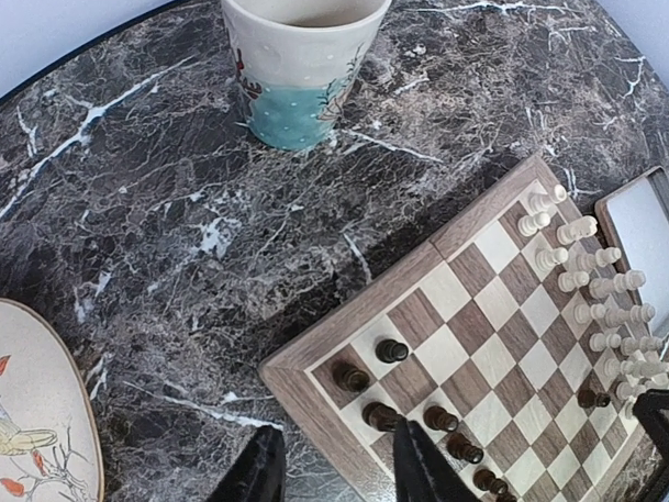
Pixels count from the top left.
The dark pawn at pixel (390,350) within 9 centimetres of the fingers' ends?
Nope

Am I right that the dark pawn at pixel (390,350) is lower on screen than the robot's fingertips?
Nope.

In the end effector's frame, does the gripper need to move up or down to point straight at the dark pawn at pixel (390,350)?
To aim directly at the dark pawn at pixel (390,350), the end effector must shift, in its own frame, down.

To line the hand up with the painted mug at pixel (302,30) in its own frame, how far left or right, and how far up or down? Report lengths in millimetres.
You'd move 16 millimetres to the left and 111 millimetres up.

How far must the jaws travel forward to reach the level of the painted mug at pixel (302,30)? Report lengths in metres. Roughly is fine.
Approx. 0.11 metres.

